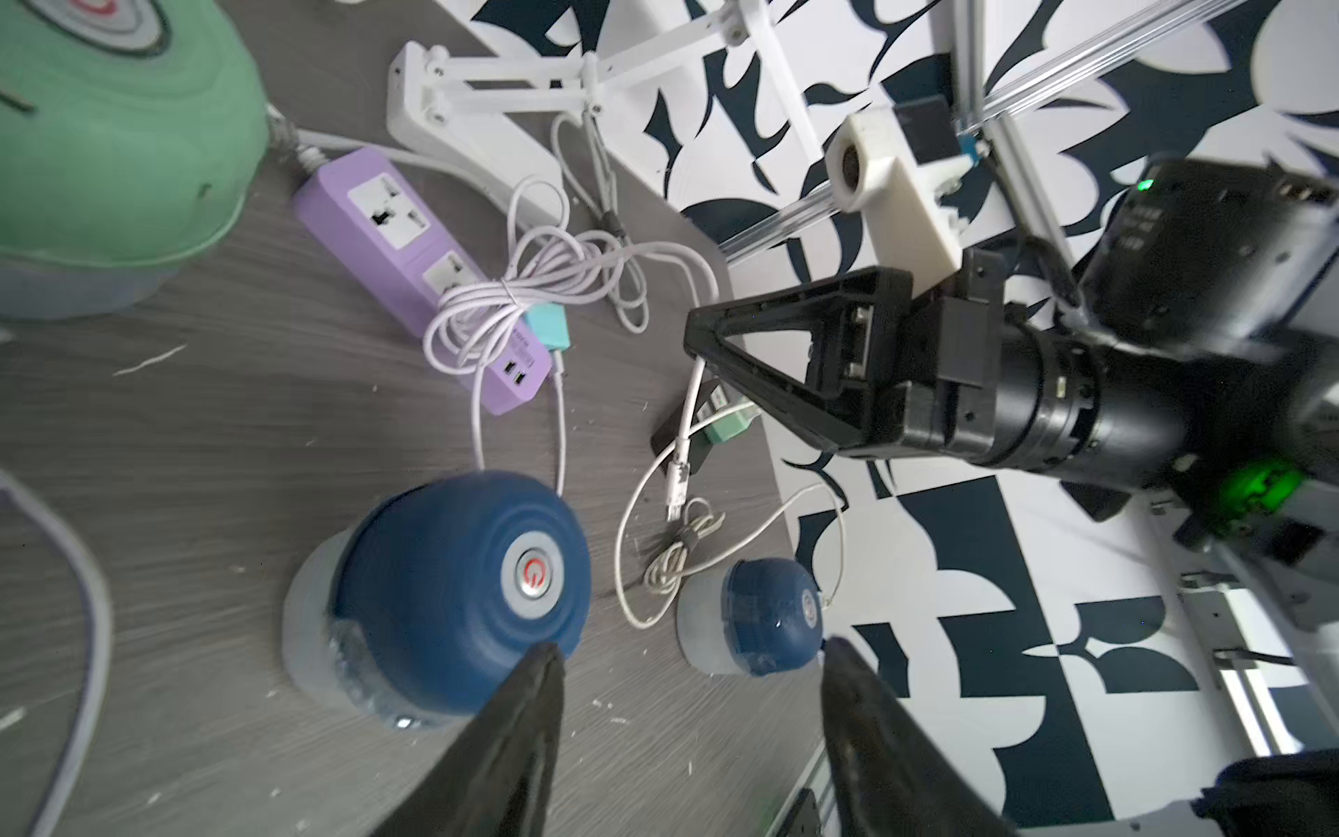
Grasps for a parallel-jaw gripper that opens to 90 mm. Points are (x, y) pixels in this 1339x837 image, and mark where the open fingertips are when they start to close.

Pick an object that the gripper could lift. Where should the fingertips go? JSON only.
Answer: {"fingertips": [[443, 465], [518, 681]]}

